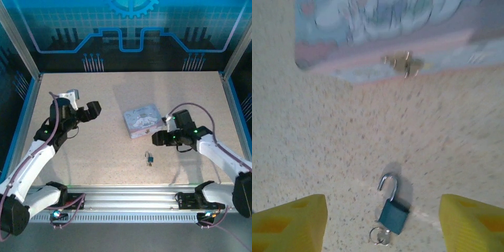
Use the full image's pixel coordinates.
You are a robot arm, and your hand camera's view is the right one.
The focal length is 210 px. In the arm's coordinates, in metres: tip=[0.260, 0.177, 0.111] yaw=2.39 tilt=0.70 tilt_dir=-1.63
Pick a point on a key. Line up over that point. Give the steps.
Key: at (381, 236)
Where the gripper would land: (437, 172)
Gap right in the picture ≈ -0.058 m
Gap up in the picture ≈ -0.069 m
Picture right, in the arm's axes = (cos(yaw), sin(yaw)) = (cos(2.39), sin(2.39)) = (-0.731, 0.683)
Picture up, in the arm's axes = (-sin(yaw), cos(yaw)) = (-0.683, -0.731)
Move = gap right × picture right + gap up × picture up = -0.058 × (-0.731, 0.683) + (-0.069) × (-0.683, -0.731) = (0.090, 0.011) m
Goal = tip + move = (0.260, 0.177) + (0.090, 0.011) = (0.350, 0.188) m
Length of the move = √(0.090² + 0.011²) = 0.091 m
Already lined up (within 0.02 m)? 0.091 ≥ 0.02, so no
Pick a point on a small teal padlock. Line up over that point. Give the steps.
Small teal padlock: at (394, 216)
Where the gripper would land: (437, 172)
Gap right in the picture ≈ -0.040 m
Gap up in the picture ≈ -0.043 m
Picture right, in the arm's axes = (cos(yaw), sin(yaw)) = (cos(2.39), sin(2.39)) = (-0.731, 0.683)
Picture up, in the arm's axes = (-sin(yaw), cos(yaw)) = (-0.683, -0.731)
Move = gap right × picture right + gap up × picture up = -0.040 × (-0.731, 0.683) + (-0.043) × (-0.683, -0.731) = (0.059, 0.004) m
Goal = tip + move = (0.260, 0.177) + (0.059, 0.004) = (0.319, 0.181) m
Length of the move = √(0.059² + 0.004²) = 0.059 m
Already lined up (within 0.02 m)? 0.059 ≥ 0.02, so no
